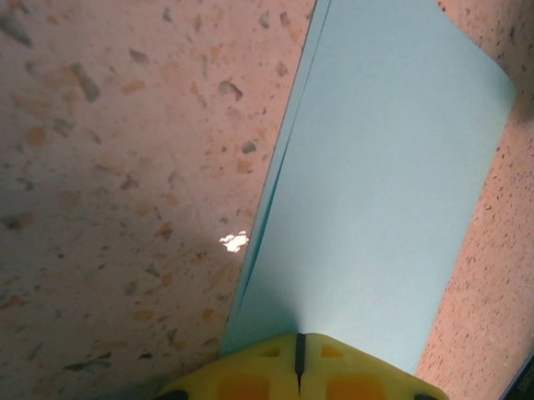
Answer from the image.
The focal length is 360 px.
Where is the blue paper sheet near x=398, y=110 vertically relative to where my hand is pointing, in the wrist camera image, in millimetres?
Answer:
56 millimetres up
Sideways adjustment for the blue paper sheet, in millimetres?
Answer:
25 millimetres to the right
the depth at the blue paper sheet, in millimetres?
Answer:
92 millimetres
